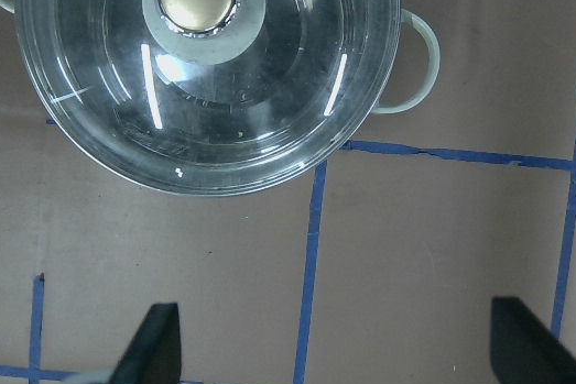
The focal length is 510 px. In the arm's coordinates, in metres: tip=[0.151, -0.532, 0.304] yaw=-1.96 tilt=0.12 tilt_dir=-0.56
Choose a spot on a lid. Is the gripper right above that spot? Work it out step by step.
Lid: at (271, 83)
Going straight down, the gripper lands at: (302, 191)
Offset right in the picture ≈ -0.024 m
Offset up in the picture ≈ 0.094 m
Picture right, in the arm's axes = (cos(yaw), sin(yaw)) = (cos(-1.96), sin(-1.96)) = (-0.379, -0.925)
Picture up, in the arm's axes = (-sin(yaw), cos(yaw)) = (0.925, -0.379)
Move = offset right · picture right + offset up · picture up = -0.024 · (-0.379, -0.925) + 0.094 · (0.925, -0.379) = (0.096, -0.013) m
Target = tip + move = (0.151, -0.532) + (0.096, -0.013) = (0.247, -0.545) m
Distance to move = √(0.096² + (-0.013)²) = 0.097 m
Lined up (within 0.02 m)? 0.097 ≥ 0.02, so no
